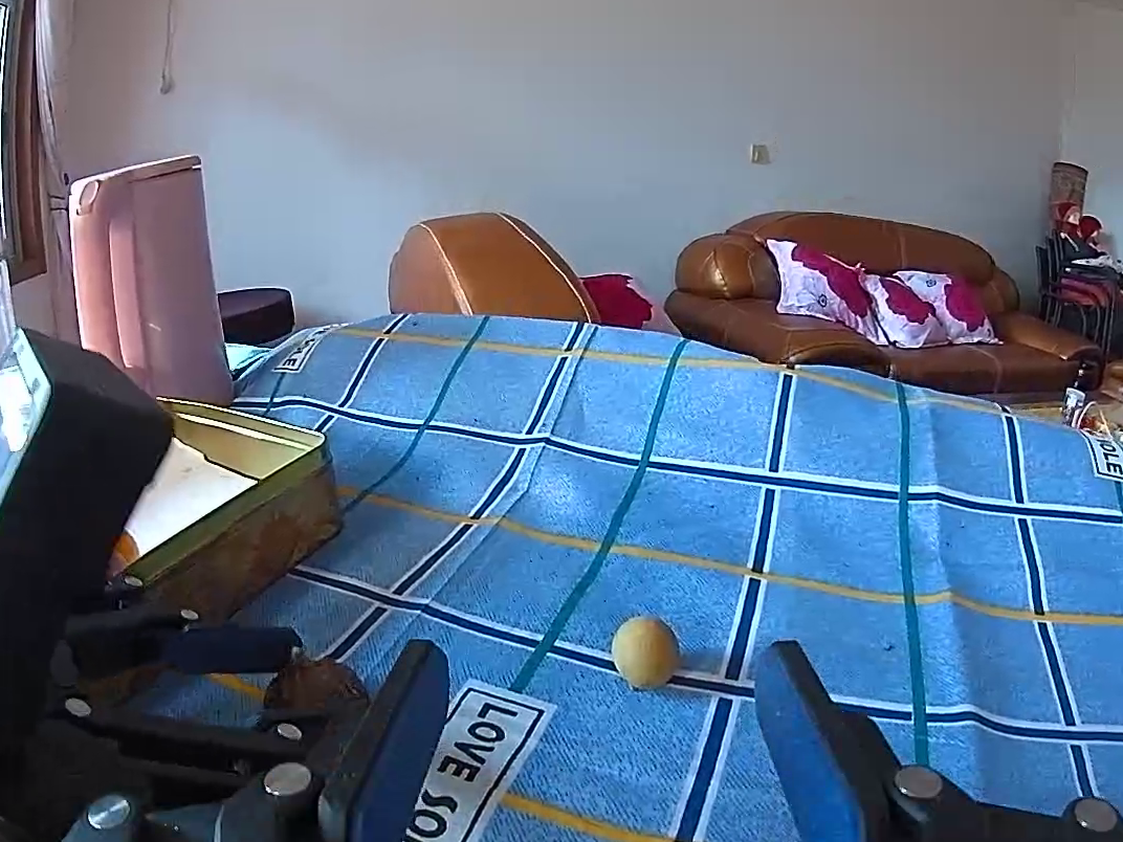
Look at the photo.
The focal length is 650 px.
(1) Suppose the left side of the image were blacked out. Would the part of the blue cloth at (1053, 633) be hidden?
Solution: no
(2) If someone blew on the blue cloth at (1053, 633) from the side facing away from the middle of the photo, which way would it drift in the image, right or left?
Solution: left
